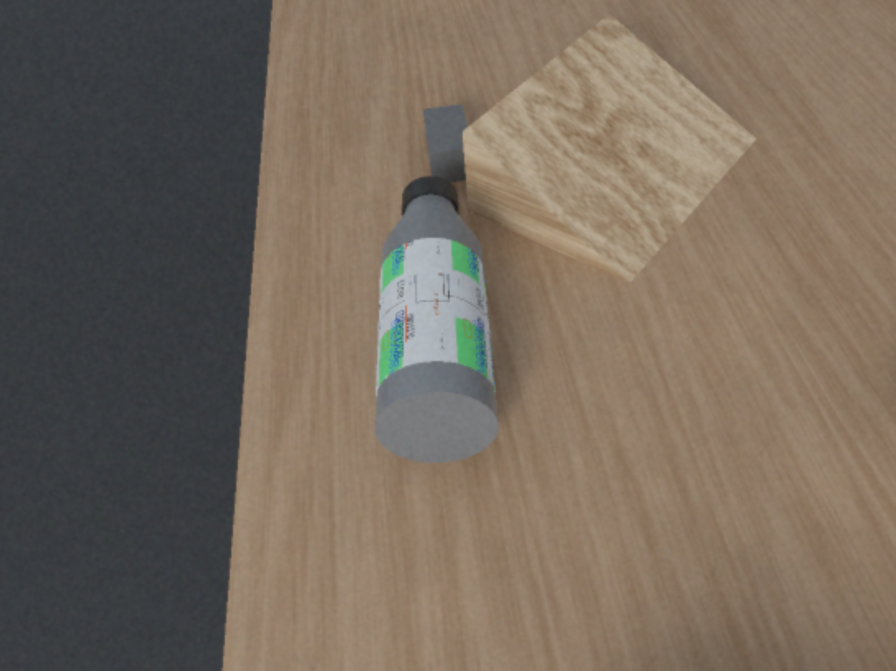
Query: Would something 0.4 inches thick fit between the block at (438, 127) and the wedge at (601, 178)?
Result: yes
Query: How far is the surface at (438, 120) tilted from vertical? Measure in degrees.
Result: 90
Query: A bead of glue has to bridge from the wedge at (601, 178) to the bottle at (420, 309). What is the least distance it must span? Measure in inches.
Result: 0.6
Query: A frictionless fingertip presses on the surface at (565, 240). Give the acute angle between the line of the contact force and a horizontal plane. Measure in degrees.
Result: 1
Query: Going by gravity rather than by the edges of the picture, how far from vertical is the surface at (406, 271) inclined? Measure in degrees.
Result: 66
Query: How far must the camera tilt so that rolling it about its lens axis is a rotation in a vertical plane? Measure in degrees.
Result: 49
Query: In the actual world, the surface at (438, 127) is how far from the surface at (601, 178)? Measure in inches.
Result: 4.1
